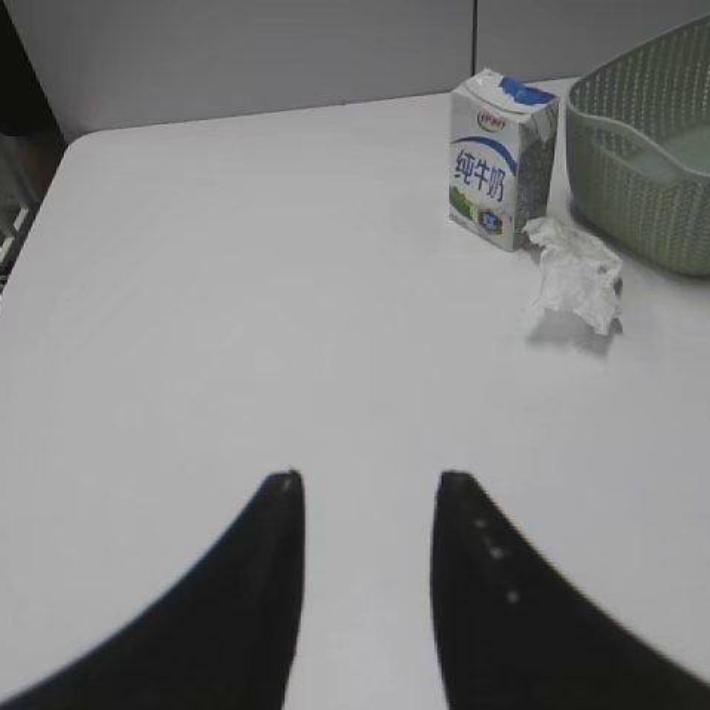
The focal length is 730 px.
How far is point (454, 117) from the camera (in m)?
0.509
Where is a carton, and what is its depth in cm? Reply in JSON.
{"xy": [503, 117], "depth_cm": 47.1}
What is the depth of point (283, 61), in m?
0.663
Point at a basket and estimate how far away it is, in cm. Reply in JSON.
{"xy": [697, 129], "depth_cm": 60.1}
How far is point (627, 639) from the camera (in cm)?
7.4
